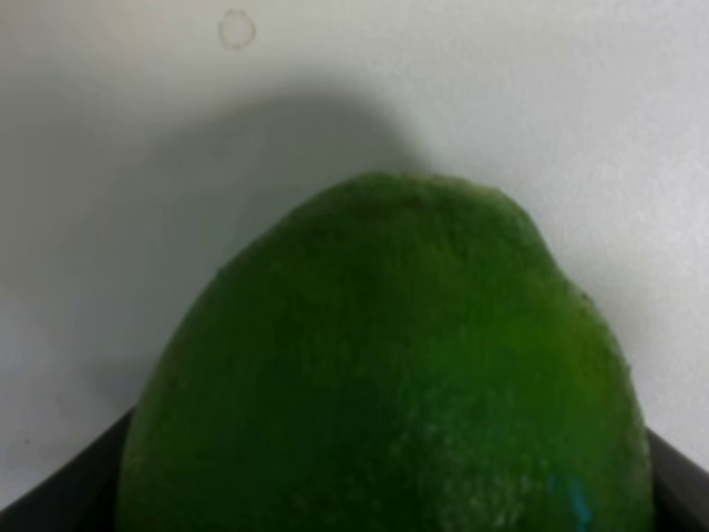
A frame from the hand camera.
dist the spot at pixel (624, 115) to the spot at pixel (538, 184), in metres?
The distance separating the spot at pixel (624, 115) and the spot at pixel (538, 184) is roughly 0.017 meters.
Where along the depth axis is the spot at pixel (624, 115), counting from the camera, in metres?
From the viewpoint of this photo, the spot at pixel (624, 115) is 0.107 meters away.
What is the distance between the camera and the spot at pixel (134, 94), in metres?
As far as I can tell, the spot at pixel (134, 94) is 0.109 meters from the camera.
Depth of the spot at pixel (430, 80) from the viewer, in metres?
The spot at pixel (430, 80) appears at a camera distance of 0.107 meters.
If you measured straight from the spot at pixel (273, 173) to the spot at pixel (134, 94) with a ruler, what would you get, in metres?
Between the spot at pixel (273, 173) and the spot at pixel (134, 94), the distance is 0.025 meters.
Let me know the depth of the spot at pixel (273, 173). [metres]
The depth of the spot at pixel (273, 173) is 0.112 meters.
Find the depth of the spot at pixel (694, 186). [metres]
The distance from the camera to the spot at pixel (694, 186) is 0.111 meters.
